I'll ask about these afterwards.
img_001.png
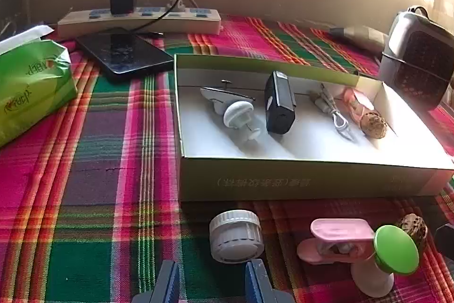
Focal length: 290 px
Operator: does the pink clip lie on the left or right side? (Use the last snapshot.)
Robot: right
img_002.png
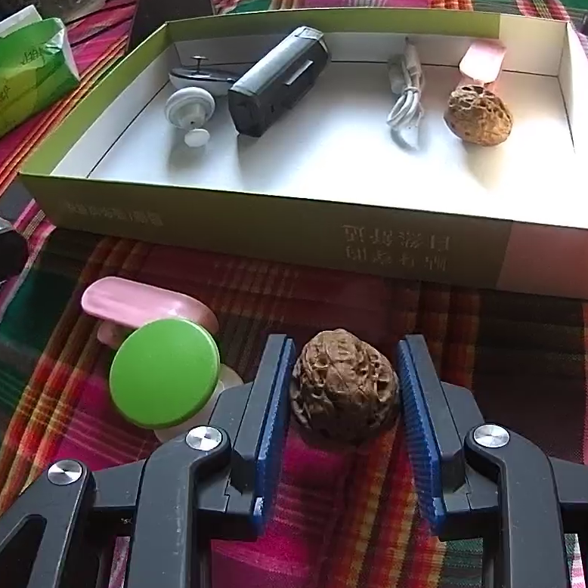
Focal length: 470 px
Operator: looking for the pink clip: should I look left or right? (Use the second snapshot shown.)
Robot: left
